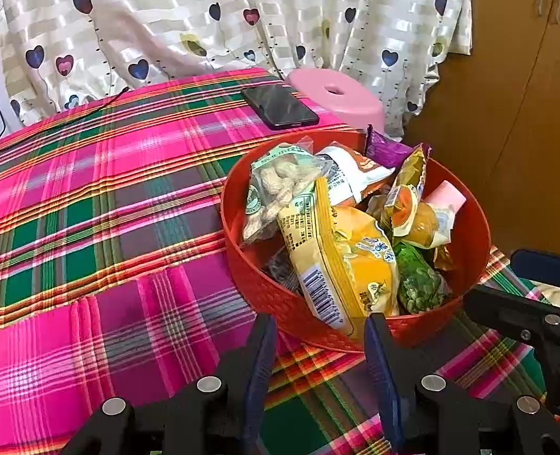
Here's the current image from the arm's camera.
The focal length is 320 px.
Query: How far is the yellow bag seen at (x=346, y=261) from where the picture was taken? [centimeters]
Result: 14.7 cm
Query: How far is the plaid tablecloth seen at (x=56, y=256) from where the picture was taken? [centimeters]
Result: 25.6 cm
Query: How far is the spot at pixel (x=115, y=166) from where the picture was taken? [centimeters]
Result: 36.1 cm
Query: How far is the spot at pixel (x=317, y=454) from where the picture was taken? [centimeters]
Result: 15.5 cm
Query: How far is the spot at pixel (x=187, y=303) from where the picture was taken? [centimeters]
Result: 23.1 cm
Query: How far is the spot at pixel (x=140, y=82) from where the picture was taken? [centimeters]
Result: 61.9 cm
